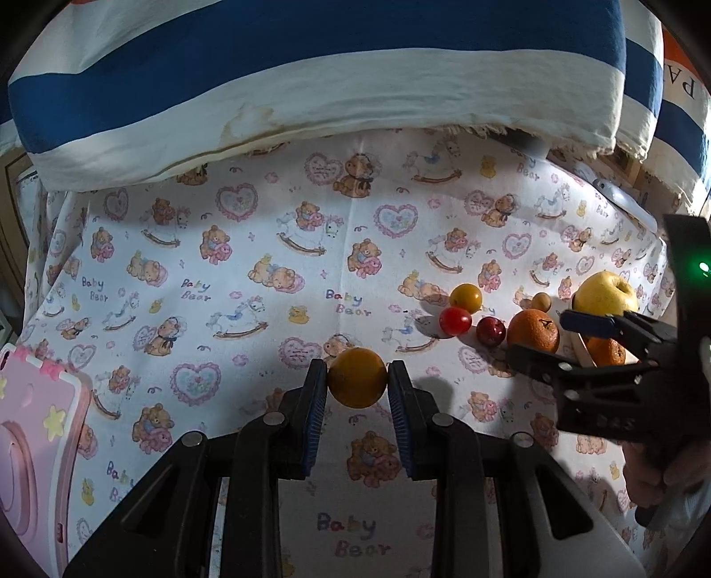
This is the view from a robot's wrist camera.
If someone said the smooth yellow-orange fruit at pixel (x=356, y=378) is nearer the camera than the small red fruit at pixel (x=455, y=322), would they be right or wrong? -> Right.
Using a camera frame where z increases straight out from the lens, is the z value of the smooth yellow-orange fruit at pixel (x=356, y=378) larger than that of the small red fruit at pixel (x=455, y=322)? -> No.
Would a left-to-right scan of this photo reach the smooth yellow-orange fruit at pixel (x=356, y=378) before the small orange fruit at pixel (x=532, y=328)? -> Yes.
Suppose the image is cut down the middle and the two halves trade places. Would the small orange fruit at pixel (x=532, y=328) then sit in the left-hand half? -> Yes.
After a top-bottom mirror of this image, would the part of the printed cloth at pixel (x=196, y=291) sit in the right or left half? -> Left.
